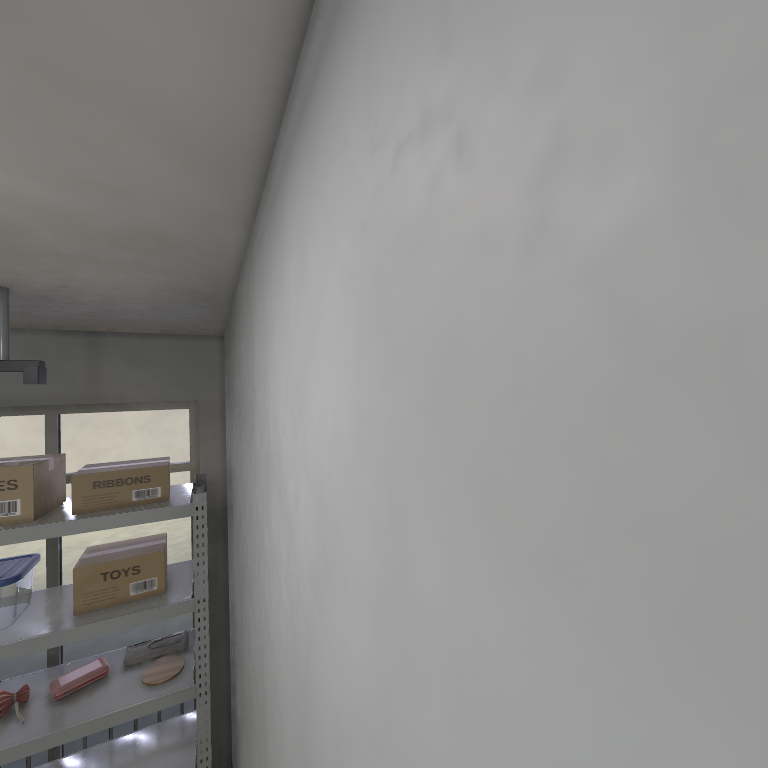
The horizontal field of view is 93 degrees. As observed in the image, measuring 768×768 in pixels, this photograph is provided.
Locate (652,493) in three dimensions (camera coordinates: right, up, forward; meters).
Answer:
(0.066, -0.027, 0.090)

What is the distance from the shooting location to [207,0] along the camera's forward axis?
1.135 ft

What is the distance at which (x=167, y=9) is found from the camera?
1.158ft

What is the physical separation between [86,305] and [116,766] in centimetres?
206.0

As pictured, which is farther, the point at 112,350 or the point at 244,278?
the point at 112,350

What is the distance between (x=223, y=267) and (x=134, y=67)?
681 mm

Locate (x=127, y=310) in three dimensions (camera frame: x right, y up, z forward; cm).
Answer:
(-109.6, 31.4, 156.1)

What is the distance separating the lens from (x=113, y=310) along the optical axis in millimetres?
1554

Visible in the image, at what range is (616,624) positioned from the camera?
0.324 ft

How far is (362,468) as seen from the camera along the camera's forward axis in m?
0.261

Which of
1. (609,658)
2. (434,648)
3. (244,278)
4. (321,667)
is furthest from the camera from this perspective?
(244,278)

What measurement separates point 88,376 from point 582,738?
252.5cm

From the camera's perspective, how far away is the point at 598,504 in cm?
10.3

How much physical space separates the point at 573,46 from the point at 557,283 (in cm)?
6.8

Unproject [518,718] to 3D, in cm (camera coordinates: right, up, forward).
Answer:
(4.8, -12.0, 13.1)

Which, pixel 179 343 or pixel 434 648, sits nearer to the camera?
pixel 434 648

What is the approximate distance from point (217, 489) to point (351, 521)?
2.278 metres

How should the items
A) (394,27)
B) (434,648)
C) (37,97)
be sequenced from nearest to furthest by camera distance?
(434,648), (394,27), (37,97)

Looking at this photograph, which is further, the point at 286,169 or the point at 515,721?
the point at 286,169

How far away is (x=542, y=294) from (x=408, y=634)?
0.632 ft

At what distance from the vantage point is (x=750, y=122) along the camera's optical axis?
0.239 ft

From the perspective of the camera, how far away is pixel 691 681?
8.4cm

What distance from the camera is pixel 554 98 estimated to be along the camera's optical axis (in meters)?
0.113
